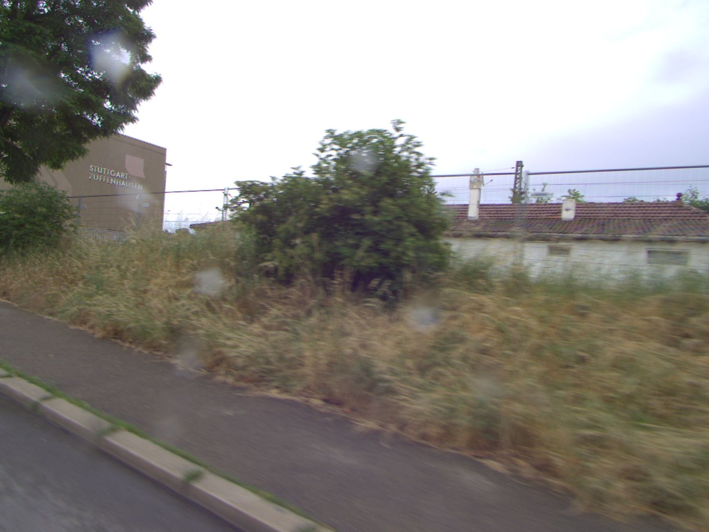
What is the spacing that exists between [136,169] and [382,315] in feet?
133

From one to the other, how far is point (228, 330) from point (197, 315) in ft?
1.40

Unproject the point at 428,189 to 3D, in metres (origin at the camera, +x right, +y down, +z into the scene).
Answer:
(1.18, -1.17, 7.06)

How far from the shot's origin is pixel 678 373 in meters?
4.14

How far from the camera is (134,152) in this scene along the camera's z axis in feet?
130

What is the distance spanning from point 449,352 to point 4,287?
29.2 feet

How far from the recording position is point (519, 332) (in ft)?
17.6

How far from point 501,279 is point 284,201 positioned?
12.2 ft

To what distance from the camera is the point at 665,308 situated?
16.2 feet

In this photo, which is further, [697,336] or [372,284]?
[372,284]

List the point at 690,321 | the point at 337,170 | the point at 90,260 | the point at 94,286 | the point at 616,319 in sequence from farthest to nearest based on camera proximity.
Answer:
the point at 90,260, the point at 94,286, the point at 337,170, the point at 690,321, the point at 616,319

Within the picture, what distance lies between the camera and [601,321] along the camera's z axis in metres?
5.06

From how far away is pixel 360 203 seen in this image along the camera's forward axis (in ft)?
20.4

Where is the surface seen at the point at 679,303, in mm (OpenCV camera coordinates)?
(3624, 405, 4968)

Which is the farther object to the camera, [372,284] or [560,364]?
[372,284]

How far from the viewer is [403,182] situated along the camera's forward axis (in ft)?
22.0

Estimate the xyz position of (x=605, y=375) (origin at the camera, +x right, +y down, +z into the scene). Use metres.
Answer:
(2.42, 1.02, 4.26)

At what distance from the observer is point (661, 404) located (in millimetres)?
3988

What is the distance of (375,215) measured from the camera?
22.3ft

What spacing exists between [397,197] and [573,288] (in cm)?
279

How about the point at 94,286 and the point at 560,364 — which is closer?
the point at 560,364

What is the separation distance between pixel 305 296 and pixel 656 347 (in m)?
4.24

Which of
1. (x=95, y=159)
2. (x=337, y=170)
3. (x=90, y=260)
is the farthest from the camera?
(x=95, y=159)
